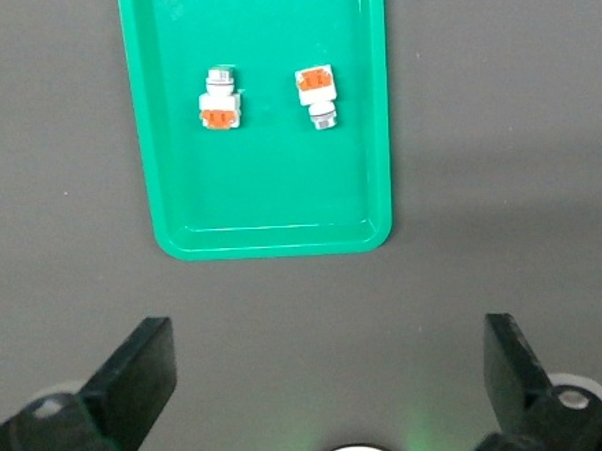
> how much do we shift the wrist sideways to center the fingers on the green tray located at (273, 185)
9.4 centimeters to the left.
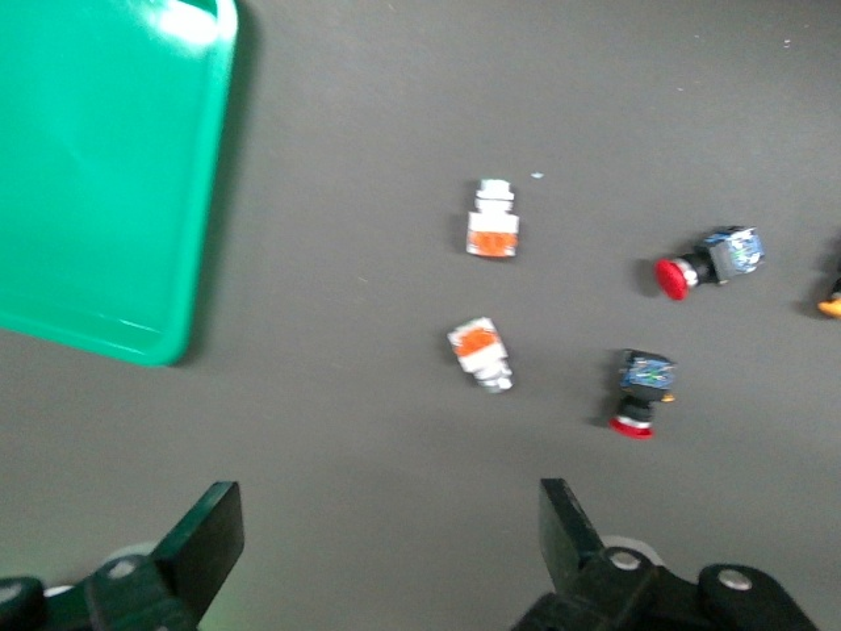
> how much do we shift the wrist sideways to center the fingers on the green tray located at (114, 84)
25.0 centimeters to the left.
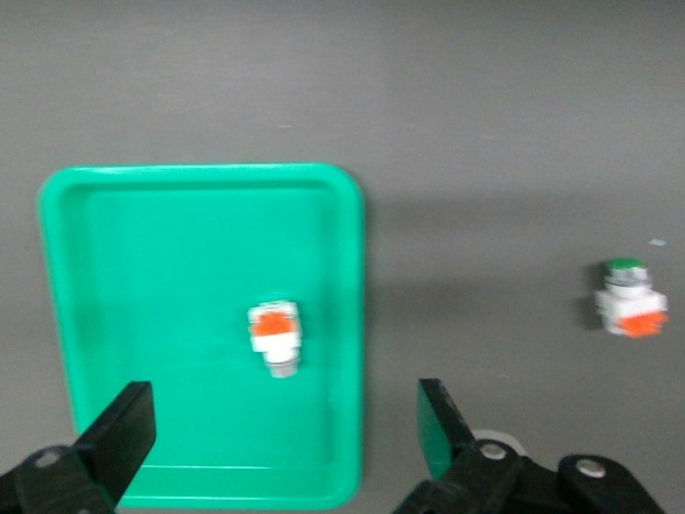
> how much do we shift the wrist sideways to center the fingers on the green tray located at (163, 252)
12.6 centimeters to the left.
